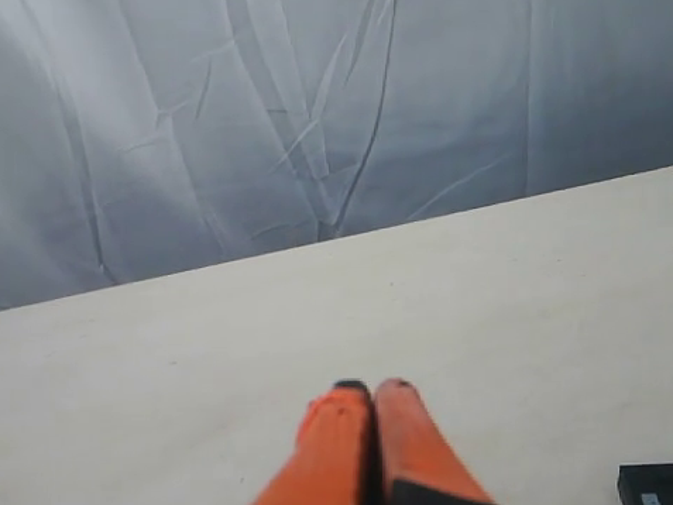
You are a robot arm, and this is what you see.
pixel column 399, row 375 camera range - 562 mm.
depth of pixel column 390, row 375 - 564 mm.
pixel column 576, row 418 / pixel column 14, row 150 distance - 602 mm.
3D distance between pixel column 390, row 375 and pixel column 127, row 164 - 400 mm.
range to pixel column 308, row 291 - 663 mm.
pixel column 127, row 164 depth (from camera) - 779 mm.
